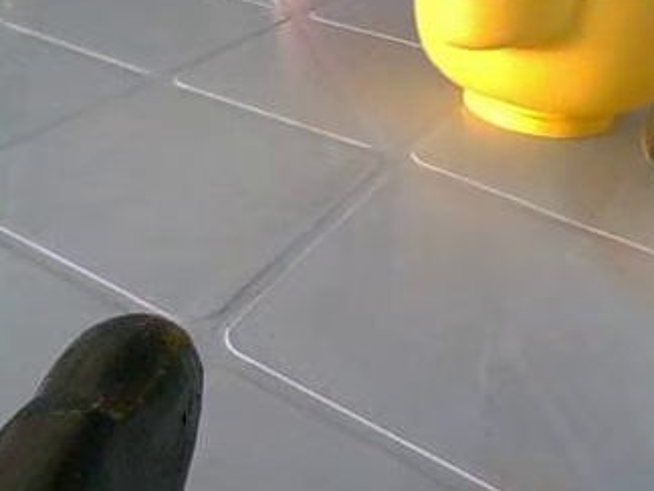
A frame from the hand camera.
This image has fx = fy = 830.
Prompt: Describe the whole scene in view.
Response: A grey tiled surface with shiny grooves between the tiles fills most of the view. A glossy, rounded yellow object with a narrower base stands at the upper right. A dark, rounded gripper finger reaches in from the lower left.

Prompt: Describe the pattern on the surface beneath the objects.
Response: It has a grid of tiles with rounded corners, separated by grooves with bright edges.

Prompt: Roughly how much farther back than the point @ <566, 19> is the spot at pixel <214, 77> in millimeters? Answer in JSON.
Response: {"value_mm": 81}

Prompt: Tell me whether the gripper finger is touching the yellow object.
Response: No, the gripper finger is not touching it.

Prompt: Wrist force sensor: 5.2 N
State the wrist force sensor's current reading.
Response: 5.2 N

